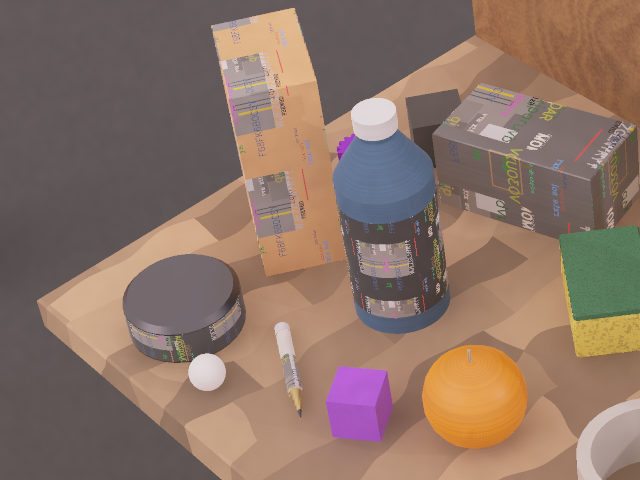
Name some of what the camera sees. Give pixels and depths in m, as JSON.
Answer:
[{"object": "ball", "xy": [207, 372], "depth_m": 1.332}, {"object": "block", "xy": [359, 403], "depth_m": 1.271}]

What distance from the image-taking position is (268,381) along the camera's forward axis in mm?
1348

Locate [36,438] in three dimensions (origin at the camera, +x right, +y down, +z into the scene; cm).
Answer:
(-35.0, 24.5, 240.0)

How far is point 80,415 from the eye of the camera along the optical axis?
7.941 ft

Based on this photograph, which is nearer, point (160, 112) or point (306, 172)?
point (306, 172)

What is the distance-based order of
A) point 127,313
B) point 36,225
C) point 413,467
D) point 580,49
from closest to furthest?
1. point 413,467
2. point 127,313
3. point 580,49
4. point 36,225

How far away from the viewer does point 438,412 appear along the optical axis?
4.077 feet

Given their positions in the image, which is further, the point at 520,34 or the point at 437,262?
the point at 520,34

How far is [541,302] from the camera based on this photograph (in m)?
1.37

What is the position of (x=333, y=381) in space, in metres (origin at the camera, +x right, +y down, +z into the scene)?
(0.009, 0.094, 1.291)

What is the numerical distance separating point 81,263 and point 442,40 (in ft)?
2.20

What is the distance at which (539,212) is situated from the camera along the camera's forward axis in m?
1.41

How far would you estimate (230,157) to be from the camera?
278.3 cm

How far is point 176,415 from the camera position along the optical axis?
133.5cm

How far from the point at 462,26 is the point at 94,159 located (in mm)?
595

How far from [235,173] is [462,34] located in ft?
1.44

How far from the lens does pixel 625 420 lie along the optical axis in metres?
1.22

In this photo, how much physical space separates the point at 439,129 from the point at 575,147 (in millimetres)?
104
